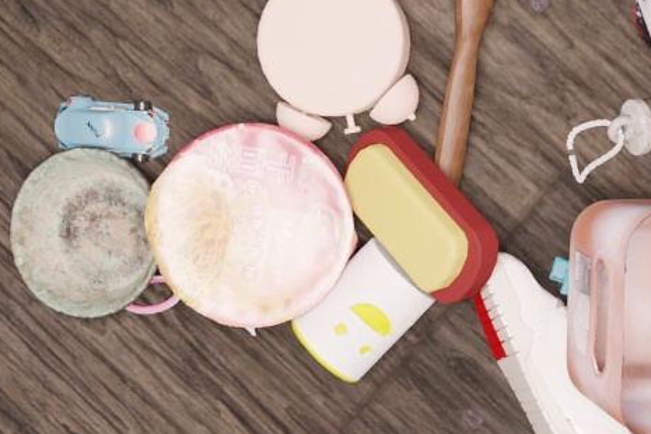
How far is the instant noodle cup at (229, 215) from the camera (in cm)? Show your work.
Edges: (145, 227), (355, 227)
True size across the line of sight ≈ 18.8 cm
Apparent size = 355 - 145 = 210 px
Focal length ≈ 1280 px
Depth = focal length · true size / apparent size = 1280 · 18.8 / 210 = 114.6 cm
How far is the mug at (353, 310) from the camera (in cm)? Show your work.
Edges: (402, 271), (316, 361)
True size across the line of sight ≈ 11.2 cm
Apparent size = √((402 - 316)² + (361 - 271)²) = 124 px
Depth = focal length · true size / apparent size = 1280 · 11.2 / 124 = 115.6 cm
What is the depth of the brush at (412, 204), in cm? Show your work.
Edges: (353, 146), (481, 288)
True size across the line of sight ≈ 16.6 cm
Apparent size = √((481 - 353)² + (288 - 146)²) = 191 px
Depth = focal length · true size / apparent size = 1280 · 16.6 / 191 = 111.2 cm
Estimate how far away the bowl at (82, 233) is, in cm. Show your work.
Edges: (82, 148), (82, 318)
True size across the line of sight ≈ 15.8 cm
Apparent size = 318 - 148 = 170 px
Depth = focal length · true size / apparent size = 1280 · 15.8 / 170 = 119.0 cm
